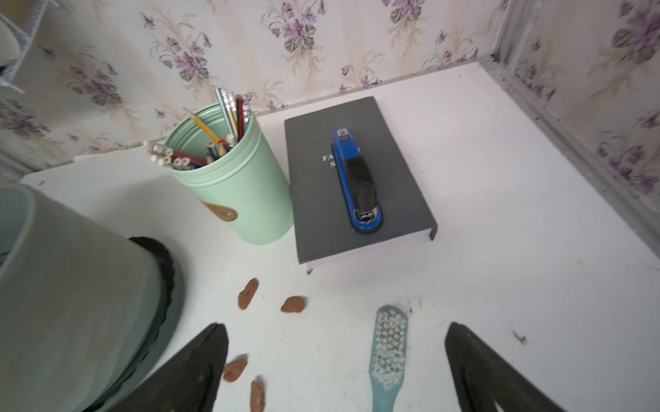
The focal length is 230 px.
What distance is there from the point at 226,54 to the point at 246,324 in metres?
0.485

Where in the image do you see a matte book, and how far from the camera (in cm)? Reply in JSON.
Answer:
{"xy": [311, 200], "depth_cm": 32.0}

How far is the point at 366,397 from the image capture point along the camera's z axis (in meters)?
0.232

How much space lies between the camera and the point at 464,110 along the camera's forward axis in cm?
42.3

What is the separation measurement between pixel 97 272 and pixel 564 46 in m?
0.742

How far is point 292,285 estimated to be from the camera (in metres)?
0.305

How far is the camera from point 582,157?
0.368m

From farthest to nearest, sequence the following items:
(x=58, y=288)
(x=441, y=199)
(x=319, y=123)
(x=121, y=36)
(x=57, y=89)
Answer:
(x=57, y=89) → (x=121, y=36) → (x=319, y=123) → (x=441, y=199) → (x=58, y=288)

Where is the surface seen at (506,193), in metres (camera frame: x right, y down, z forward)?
(0.248, -0.016, 0.324)

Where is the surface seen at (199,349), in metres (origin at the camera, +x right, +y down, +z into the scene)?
(-0.044, 0.046, 0.078)

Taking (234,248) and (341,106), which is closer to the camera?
(234,248)

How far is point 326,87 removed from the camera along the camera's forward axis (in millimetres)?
547

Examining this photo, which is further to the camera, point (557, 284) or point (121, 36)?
point (121, 36)

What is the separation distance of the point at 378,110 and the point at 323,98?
0.201 m

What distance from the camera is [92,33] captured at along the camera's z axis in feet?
1.421

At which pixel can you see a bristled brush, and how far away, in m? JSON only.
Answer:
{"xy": [389, 343], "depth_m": 0.252}

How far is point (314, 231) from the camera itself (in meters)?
0.294

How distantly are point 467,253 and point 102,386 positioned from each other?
42.7 centimetres

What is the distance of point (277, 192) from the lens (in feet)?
1.005
